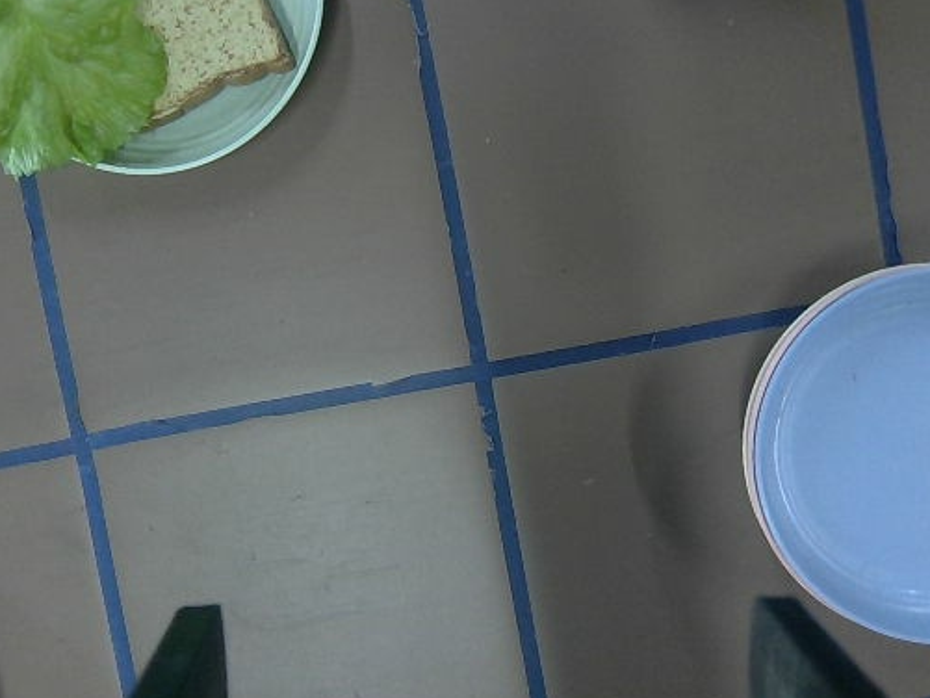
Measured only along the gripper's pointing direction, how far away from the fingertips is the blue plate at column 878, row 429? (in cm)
33.1 centimetres ahead.

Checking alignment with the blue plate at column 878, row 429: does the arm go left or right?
Confirmed: right.

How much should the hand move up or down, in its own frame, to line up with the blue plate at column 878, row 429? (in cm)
It's 4.8 centimetres down.

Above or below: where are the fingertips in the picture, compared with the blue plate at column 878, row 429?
The fingertips appear below the blue plate at column 878, row 429 in the picture.

